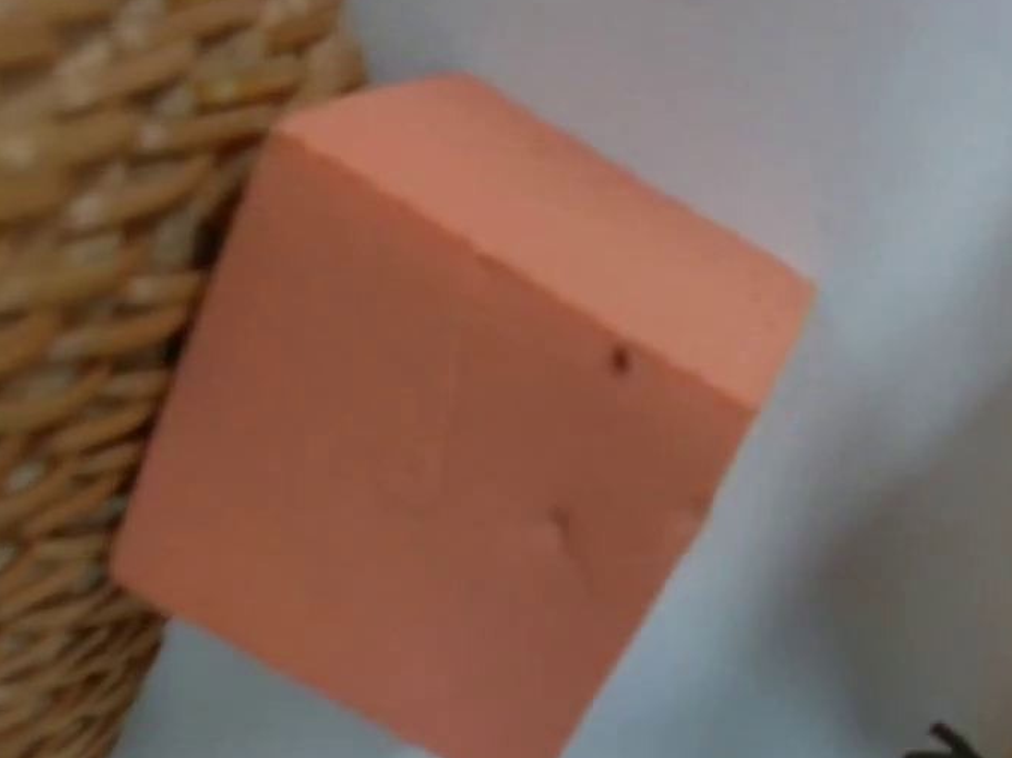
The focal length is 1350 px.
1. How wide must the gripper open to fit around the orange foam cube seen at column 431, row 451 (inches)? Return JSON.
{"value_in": 1.3}
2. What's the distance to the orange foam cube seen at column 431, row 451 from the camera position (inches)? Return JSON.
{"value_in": 3.2}
